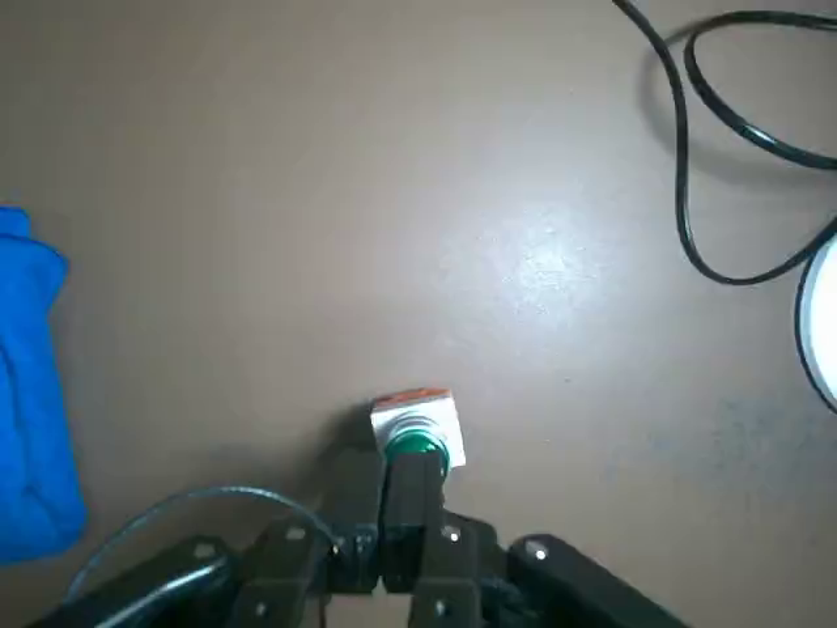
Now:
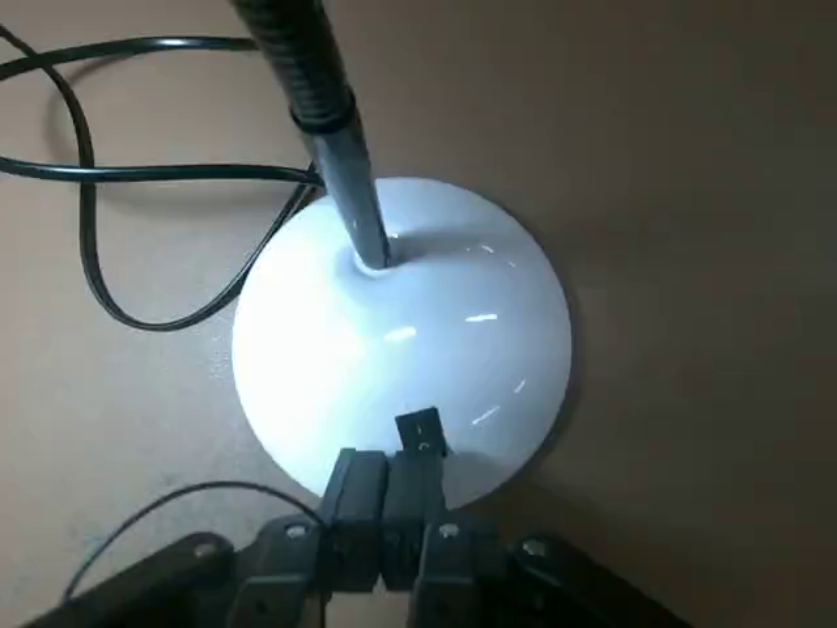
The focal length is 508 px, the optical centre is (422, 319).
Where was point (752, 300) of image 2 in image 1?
out of view
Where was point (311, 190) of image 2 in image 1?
out of view
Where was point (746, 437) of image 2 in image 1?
out of view
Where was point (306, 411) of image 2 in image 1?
out of view
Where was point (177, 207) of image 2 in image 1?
[756, 178]
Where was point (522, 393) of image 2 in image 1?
out of view
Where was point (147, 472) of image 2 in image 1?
[713, 397]
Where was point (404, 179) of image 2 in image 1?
out of view
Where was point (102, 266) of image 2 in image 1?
[688, 224]
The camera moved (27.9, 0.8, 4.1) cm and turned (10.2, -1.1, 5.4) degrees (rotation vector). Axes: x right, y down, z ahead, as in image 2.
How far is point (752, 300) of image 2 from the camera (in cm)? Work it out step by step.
Same point in image 1: out of view, so can't triangulate
Depth by eye ≈ 21.4 cm
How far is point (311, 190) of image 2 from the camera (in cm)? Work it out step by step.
Same point in image 1: out of view, so can't triangulate
Depth by eye ≈ 22.2 cm
